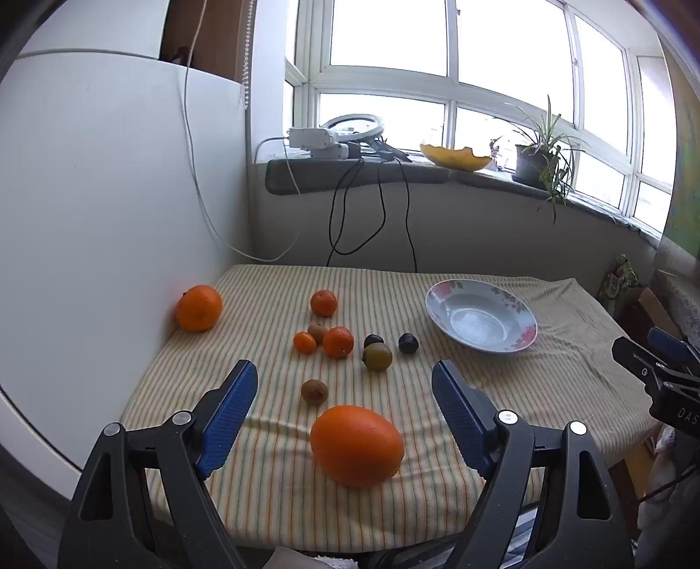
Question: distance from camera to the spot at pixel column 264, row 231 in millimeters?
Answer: 626 millimeters.

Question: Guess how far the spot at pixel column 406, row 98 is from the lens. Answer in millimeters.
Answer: 1035 millimeters.

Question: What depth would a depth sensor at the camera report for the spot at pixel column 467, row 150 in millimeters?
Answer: 493 millimeters.

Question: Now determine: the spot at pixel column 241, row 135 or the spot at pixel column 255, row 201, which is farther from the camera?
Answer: The spot at pixel column 255, row 201.

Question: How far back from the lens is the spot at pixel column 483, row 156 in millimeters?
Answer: 506 millimeters.

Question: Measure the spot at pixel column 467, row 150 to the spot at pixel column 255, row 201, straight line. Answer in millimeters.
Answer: 505 millimeters.

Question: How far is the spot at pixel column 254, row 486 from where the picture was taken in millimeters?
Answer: 172 millimeters.

